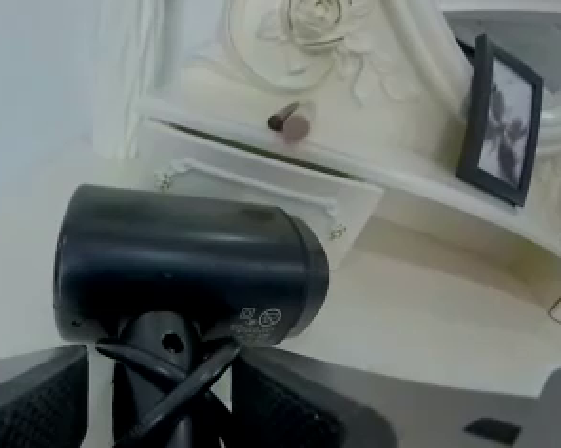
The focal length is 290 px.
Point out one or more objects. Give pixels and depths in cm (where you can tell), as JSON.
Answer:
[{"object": "handle", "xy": [164, 437]}, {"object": "barrel", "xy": [191, 268], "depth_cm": 10.3}]

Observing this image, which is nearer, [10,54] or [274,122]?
[274,122]

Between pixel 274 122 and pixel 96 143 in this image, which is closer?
pixel 274 122

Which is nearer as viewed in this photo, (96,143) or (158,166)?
(158,166)

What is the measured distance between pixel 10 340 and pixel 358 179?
248 mm

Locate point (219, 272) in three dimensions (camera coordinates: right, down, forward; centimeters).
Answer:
(-2.2, 1.9, 10.8)

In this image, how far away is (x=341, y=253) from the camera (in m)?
0.23

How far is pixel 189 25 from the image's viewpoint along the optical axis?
0.809 ft

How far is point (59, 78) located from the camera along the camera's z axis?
10.55 inches

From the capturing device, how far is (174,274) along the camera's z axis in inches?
3.95

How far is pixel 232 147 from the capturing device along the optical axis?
18.1 centimetres

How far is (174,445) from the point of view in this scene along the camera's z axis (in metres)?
0.08

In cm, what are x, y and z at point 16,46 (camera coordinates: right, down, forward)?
(-33.1, -25.2, 23.1)

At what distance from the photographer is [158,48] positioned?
0.735 feet

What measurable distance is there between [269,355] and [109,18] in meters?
0.30

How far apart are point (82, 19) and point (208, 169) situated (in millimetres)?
281

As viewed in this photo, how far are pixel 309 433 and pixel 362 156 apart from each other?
0.19m

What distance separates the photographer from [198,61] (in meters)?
0.26
